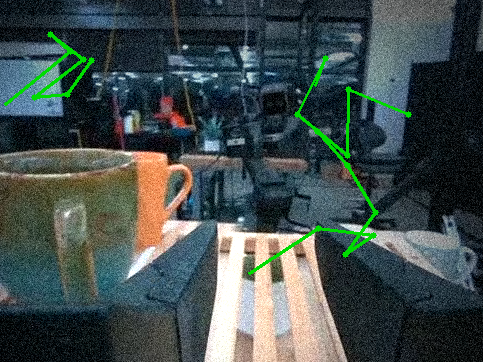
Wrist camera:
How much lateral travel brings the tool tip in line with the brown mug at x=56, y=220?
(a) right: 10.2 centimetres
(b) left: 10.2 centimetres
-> (b) left: 10.2 centimetres
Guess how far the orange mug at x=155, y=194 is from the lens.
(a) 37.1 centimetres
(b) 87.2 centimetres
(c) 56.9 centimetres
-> (a) 37.1 centimetres
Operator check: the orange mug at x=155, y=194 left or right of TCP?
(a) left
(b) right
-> (a) left
